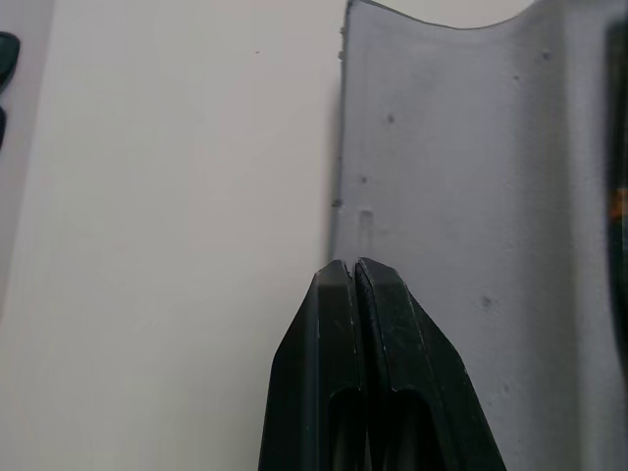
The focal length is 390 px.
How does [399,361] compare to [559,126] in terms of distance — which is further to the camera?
[559,126]

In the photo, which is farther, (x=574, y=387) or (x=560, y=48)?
(x=560, y=48)

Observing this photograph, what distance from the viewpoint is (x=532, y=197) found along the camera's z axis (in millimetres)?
103

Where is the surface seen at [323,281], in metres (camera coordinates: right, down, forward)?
(0.002, 0.009, 0.080)

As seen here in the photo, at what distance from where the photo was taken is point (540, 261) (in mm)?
97

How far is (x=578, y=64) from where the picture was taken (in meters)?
0.106

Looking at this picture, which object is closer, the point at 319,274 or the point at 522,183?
the point at 319,274

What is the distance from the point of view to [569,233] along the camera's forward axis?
9.7cm

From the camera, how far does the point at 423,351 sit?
0.209 feet

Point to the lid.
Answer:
(461, 147)

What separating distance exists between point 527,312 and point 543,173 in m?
0.039

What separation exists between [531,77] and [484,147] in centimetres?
2.6

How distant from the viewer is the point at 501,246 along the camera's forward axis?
0.102 meters

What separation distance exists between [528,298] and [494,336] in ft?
0.042

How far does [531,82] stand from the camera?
111mm

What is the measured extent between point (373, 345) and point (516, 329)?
4.9 cm

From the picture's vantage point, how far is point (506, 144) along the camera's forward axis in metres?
0.110

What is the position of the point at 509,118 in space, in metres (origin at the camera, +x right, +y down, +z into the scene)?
(0.058, -0.035, 0.112)
